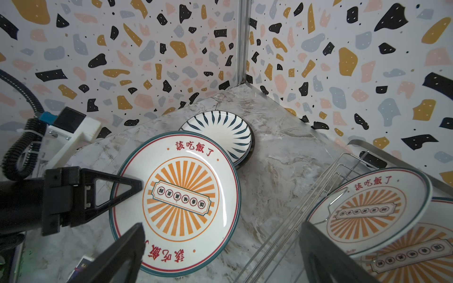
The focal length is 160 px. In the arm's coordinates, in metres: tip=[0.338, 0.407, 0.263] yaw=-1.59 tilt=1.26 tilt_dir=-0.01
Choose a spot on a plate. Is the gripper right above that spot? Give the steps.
Plate: pixel (186, 206)
Where the gripper would land: (224, 282)
Offset right in the image: about -0.060 m
Offset up in the image: about 0.081 m
Image right, in the arm's axes = (cos(yaw), sin(yaw)) = (cos(-1.59), sin(-1.59)) = (-0.019, -1.000)
Image up, in the arm's axes = (-sin(yaw), cos(yaw)) = (1.000, -0.019)
Move = offset right * image right + offset up * image up = -0.060 * (-0.019, -1.000) + 0.081 * (1.000, -0.019) = (0.082, 0.058) m
Target = tip + move = (0.338, 0.407) + (0.082, 0.058) = (0.420, 0.465) m
Distance to move = sqrt(0.082^2 + 0.058^2) = 0.100 m
Lined up (within 0.02 m)? 0.100 >= 0.02, so no
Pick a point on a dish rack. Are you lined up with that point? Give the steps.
Dish rack: pixel (276, 263)
Where the gripper would land: (224, 282)
Offset right in the image: about 0.092 m
Offset up in the image: about 0.023 m
Image right, in the arm's axes = (cos(yaw), sin(yaw)) = (cos(-1.59), sin(-1.59)) = (-0.019, -1.000)
Image up, in the arm's axes = (-sin(yaw), cos(yaw)) = (1.000, -0.019)
Move = offset right * image right + offset up * image up = 0.092 * (-0.019, -1.000) + 0.023 * (1.000, -0.019) = (0.021, -0.092) m
Target = tip + move = (0.338, 0.407) + (0.021, -0.092) = (0.359, 0.315) m
Distance to move = sqrt(0.021^2 + (-0.092)^2) = 0.094 m
Lined up (within 0.02 m)? 0.094 >= 0.02, so no
